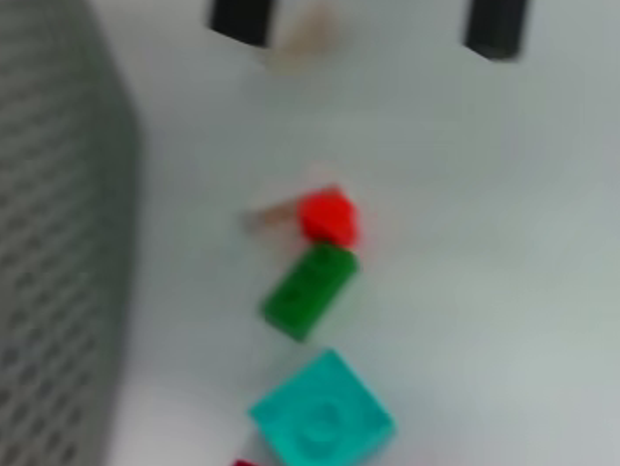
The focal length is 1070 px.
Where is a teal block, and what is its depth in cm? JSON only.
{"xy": [320, 421], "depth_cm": 30.8}
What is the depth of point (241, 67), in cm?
39.0
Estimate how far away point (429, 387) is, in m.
0.320
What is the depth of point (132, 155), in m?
0.351
